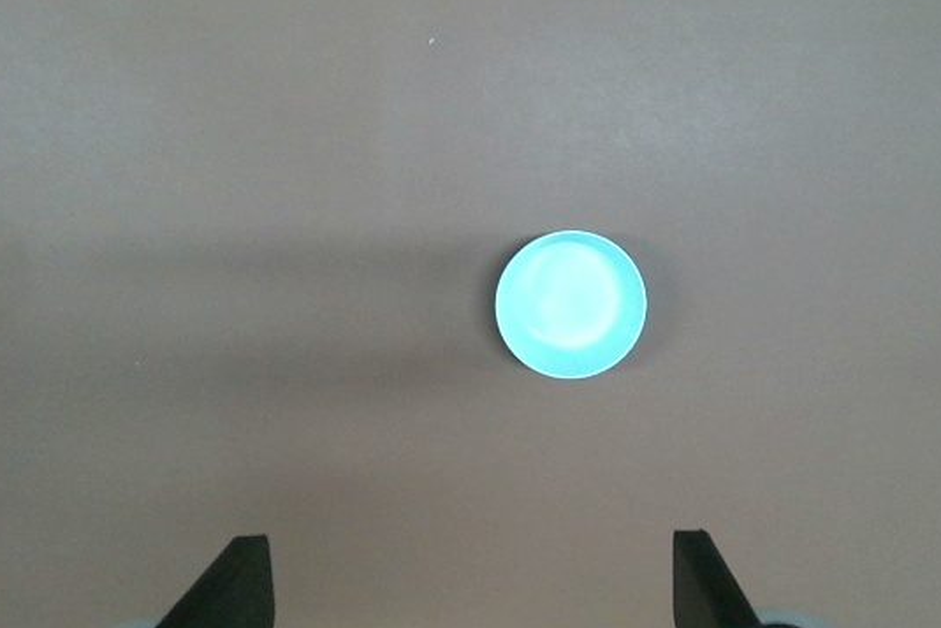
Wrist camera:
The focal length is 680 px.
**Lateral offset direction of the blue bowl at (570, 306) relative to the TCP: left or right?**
right

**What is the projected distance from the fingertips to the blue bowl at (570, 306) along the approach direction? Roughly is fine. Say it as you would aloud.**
forty-one centimetres

